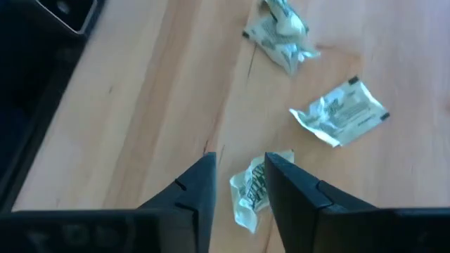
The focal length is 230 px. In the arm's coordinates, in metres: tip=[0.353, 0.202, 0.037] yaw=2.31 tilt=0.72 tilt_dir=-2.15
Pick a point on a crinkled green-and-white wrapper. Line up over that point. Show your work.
Crinkled green-and-white wrapper: at (247, 182)
Where the gripper would land: (252, 173)
Error right in the image ≈ -0.004 m
Error up in the image ≈ -0.006 m
Image right, in the arm's axes = (cos(yaw), sin(yaw)) = (cos(2.31), sin(2.31)) = (-0.674, 0.739)
Image up, in the arm's axes = (-sin(yaw), cos(yaw)) = (-0.739, -0.674)
Move = error right × image right + error up × image up = -0.004 × (-0.674, 0.739) + (-0.006) × (-0.739, -0.674) = (0.007, 0.001) m
New position = tip + move = (0.353, 0.202) + (0.007, 0.001) = (0.360, 0.203) m
Length of the move = √(0.007² + 0.001²) = 0.007 m
Lined up to begin with (within 0.02 m)? 0.007 < 0.02, so yes
